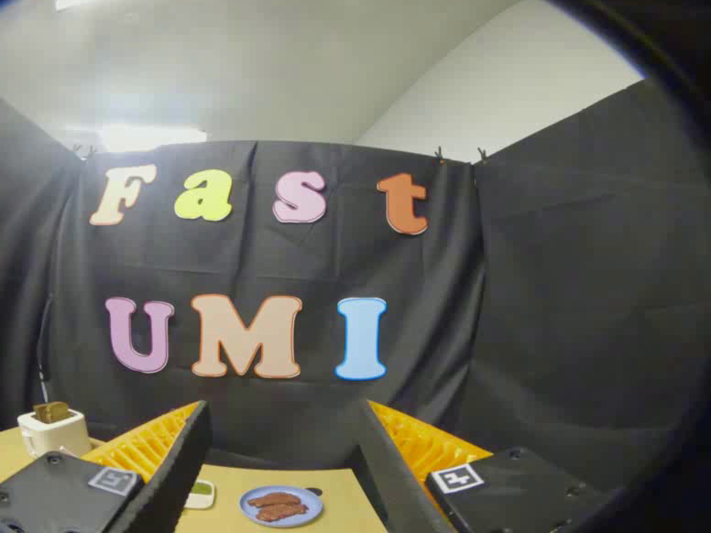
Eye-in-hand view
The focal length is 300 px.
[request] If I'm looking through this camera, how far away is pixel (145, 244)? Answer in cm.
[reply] Around 94.2 cm.
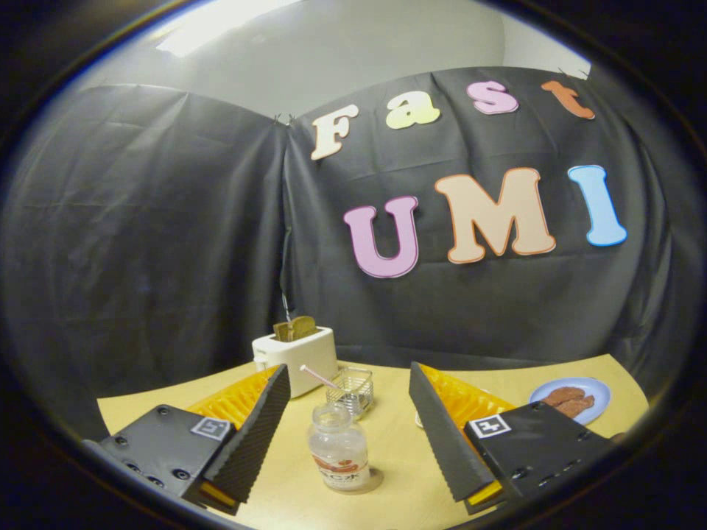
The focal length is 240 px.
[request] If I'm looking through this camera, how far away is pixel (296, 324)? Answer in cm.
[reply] Around 60.2 cm.
